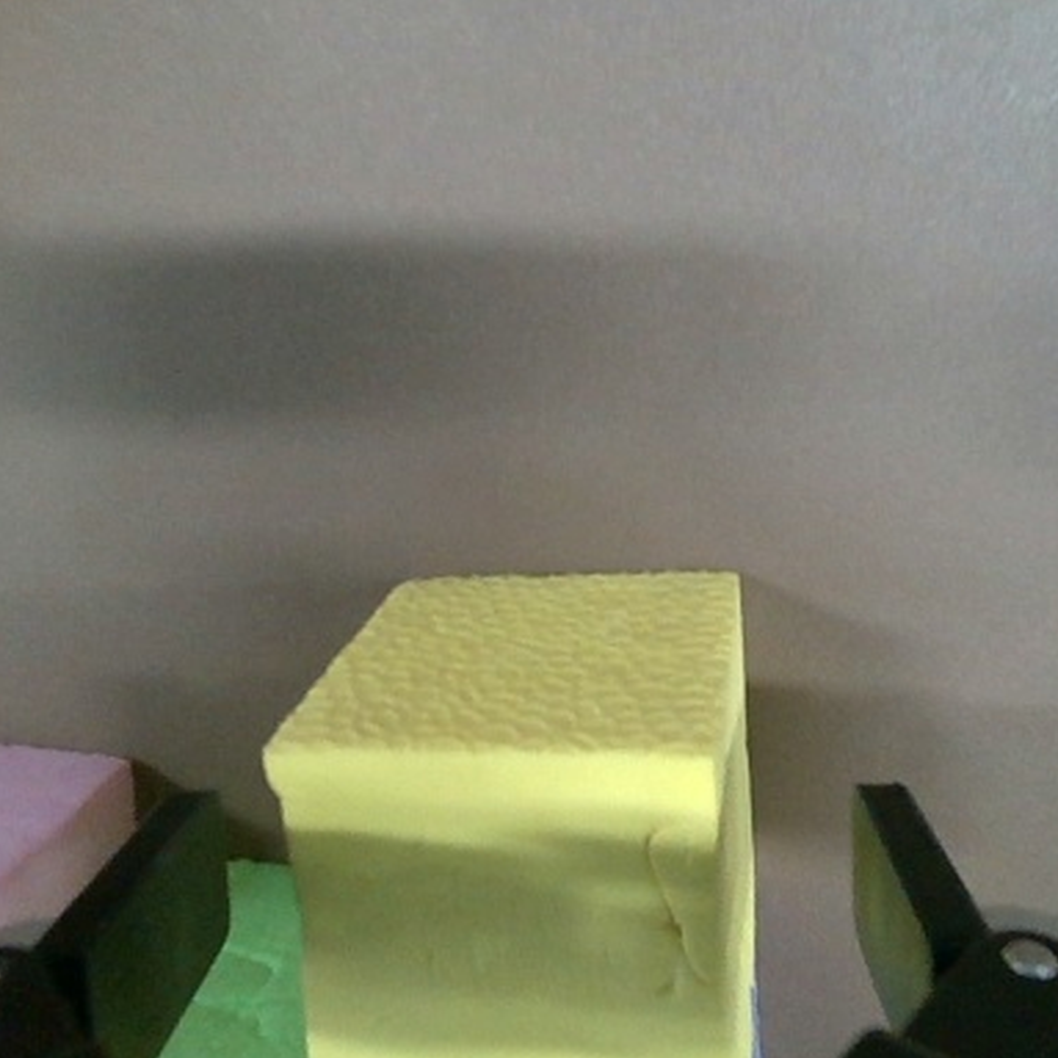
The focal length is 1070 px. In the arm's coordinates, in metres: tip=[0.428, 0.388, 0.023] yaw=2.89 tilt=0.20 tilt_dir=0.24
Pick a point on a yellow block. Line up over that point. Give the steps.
Yellow block: at (509, 777)
Where the gripper would land: (541, 805)
Gap right in the image ≈ 0.005 m (measured parallel to the ground, though from here the point appears left of the landing spot)
Gap up in the image ≈ 0.024 m
Image right, in the arm's axes = (cos(yaw), sin(yaw)) = (cos(2.89), sin(2.89)) = (-0.969, 0.249)
Image up, in the arm's axes = (-sin(yaw), cos(yaw)) = (-0.249, -0.969)
Move = gap right * image right + gap up * image up = 0.005 * (-0.969, 0.249) + 0.024 * (-0.249, -0.969) = (-0.011, -0.022) m
New position = tip + move = (0.428, 0.388) + (-0.011, -0.022) = (0.417, 0.366) m
Length of the move = sqrt((-0.011)^2 + (-0.022)^2) = 0.025 m
Lined up already (within 0.02 m)? 0.025 >= 0.02, so no
